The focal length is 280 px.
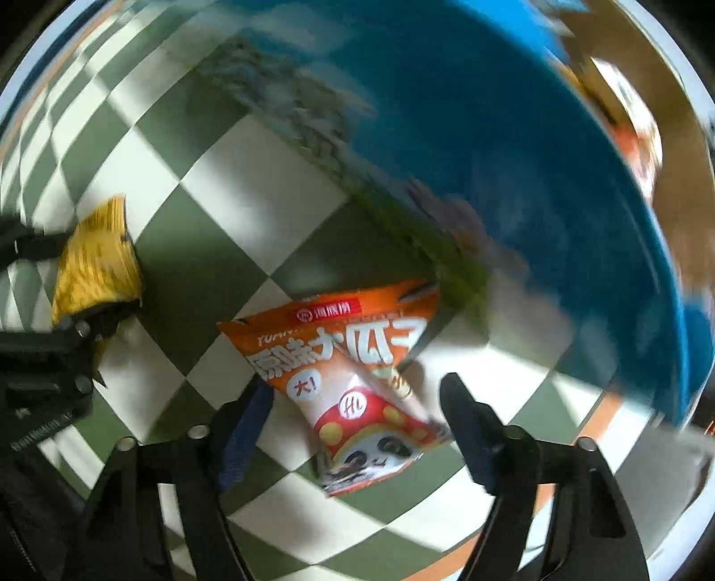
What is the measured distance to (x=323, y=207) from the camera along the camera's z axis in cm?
11.8

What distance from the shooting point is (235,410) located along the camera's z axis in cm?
8.4

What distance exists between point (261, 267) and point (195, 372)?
6.3 cm

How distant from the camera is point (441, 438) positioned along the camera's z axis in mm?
116

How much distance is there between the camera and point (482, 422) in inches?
3.00

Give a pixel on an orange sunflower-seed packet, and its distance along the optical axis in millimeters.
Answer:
(353,380), 118 millimeters

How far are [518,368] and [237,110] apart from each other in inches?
8.14

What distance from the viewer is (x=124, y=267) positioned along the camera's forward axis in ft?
0.334

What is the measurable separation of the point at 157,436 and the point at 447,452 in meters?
0.167

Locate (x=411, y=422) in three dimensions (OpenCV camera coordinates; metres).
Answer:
(0.026, 0.054, 0.116)

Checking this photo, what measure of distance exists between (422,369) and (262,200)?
0.108 metres

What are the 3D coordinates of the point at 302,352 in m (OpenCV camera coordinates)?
(-0.023, 0.021, 0.116)

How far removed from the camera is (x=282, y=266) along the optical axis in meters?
0.119

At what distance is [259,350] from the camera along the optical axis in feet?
0.377

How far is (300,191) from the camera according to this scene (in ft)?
0.386

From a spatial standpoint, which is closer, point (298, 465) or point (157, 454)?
point (157, 454)

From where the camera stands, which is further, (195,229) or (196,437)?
(195,229)

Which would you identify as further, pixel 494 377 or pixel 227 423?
pixel 494 377
